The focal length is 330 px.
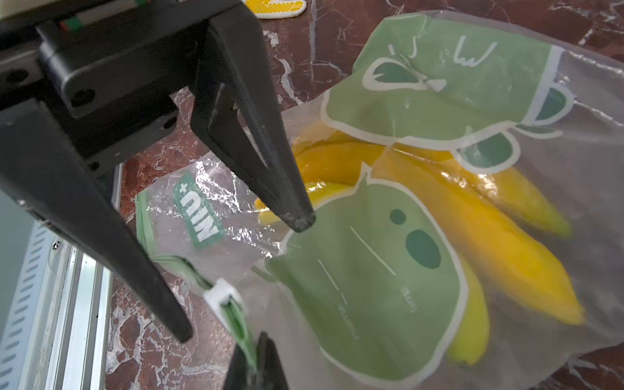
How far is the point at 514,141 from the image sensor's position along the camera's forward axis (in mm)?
190

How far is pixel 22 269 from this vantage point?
1.080ft

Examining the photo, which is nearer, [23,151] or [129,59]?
[23,151]

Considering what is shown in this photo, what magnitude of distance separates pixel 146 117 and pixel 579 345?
243mm

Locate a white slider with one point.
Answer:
[224, 295]

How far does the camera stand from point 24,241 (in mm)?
350

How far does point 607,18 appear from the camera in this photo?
0.304 m

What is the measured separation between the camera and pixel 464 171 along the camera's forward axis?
0.634 ft

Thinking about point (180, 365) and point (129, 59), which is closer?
point (129, 59)

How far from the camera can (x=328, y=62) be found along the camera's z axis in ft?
1.211

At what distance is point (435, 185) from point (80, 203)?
170mm

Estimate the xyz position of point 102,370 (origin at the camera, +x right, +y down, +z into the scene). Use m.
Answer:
(-0.172, 0.135, 0.254)

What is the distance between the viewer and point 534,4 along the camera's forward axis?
0.332m

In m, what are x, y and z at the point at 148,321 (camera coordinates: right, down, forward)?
(-0.140, 0.100, 0.267)

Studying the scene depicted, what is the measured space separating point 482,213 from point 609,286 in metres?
0.085

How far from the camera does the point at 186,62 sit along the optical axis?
0.116 m

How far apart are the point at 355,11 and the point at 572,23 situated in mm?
203

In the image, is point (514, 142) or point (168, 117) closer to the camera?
point (168, 117)
